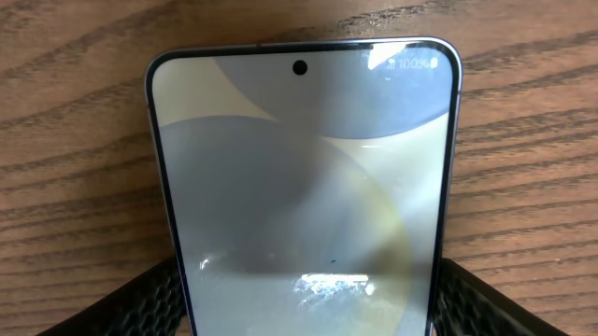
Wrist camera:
<question>how much sideways and how much vertical for the gripper to target the phone at (304, 129)</question>
<answer>0.1 inches right; 1.9 inches up</answer>
